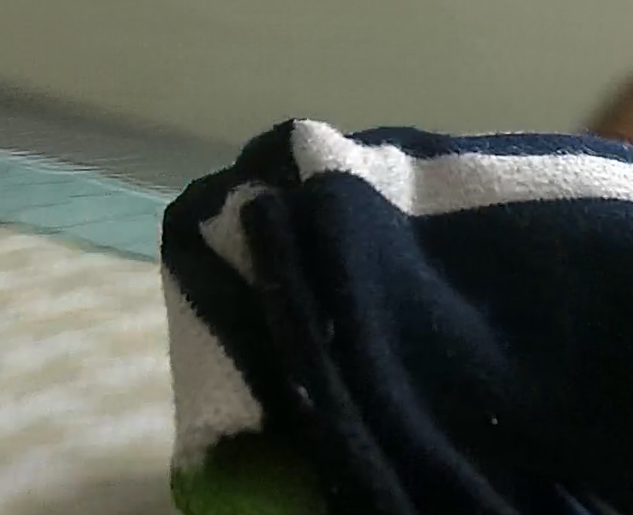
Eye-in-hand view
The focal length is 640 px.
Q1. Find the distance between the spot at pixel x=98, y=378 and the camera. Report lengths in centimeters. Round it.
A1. It's about 25 centimeters away.

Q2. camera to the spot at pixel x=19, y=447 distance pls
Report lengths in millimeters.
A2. It's about 206 millimeters away.

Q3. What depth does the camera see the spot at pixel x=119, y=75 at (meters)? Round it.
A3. Maybe 0.44 meters.

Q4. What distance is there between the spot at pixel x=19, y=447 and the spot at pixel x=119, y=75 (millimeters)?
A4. I get 310 millimeters.

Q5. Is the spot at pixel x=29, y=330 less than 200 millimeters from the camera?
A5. Nope

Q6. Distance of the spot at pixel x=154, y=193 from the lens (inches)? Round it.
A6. About 15 inches from the camera.

